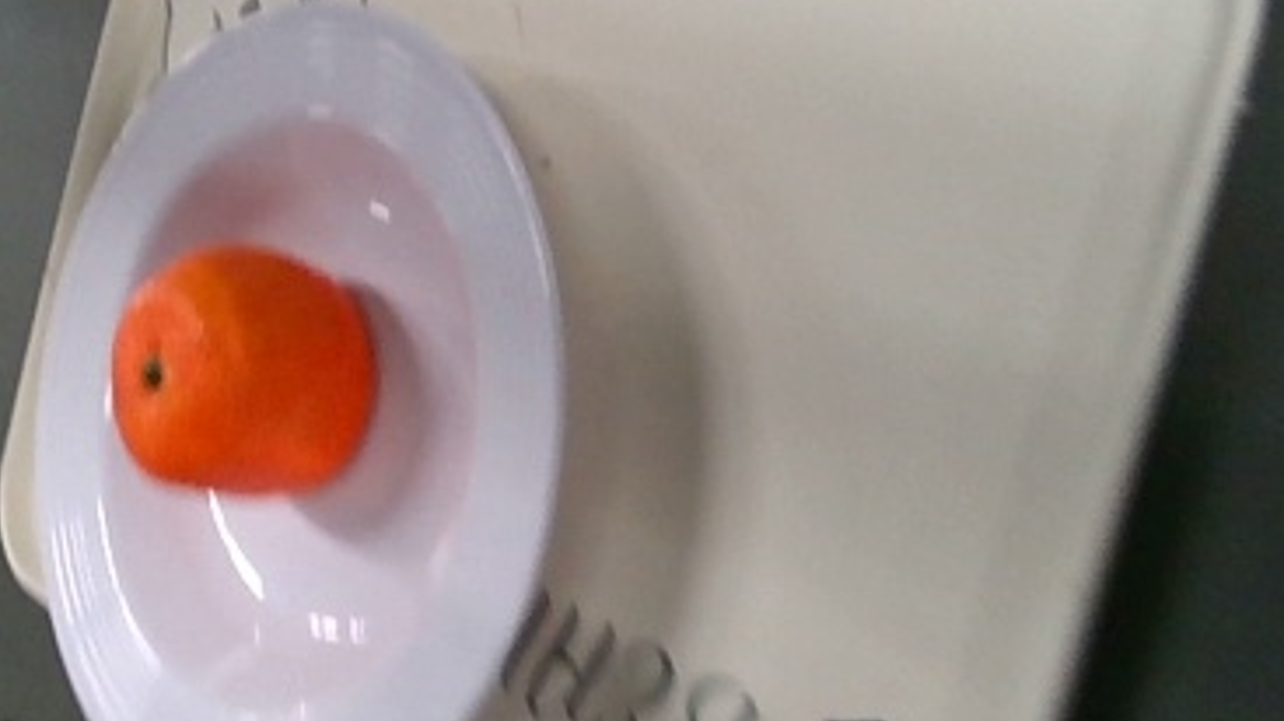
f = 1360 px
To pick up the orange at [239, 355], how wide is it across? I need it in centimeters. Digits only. 6.8
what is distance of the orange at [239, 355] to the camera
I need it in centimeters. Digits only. 33.7
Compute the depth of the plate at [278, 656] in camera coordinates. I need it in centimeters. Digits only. 37.2
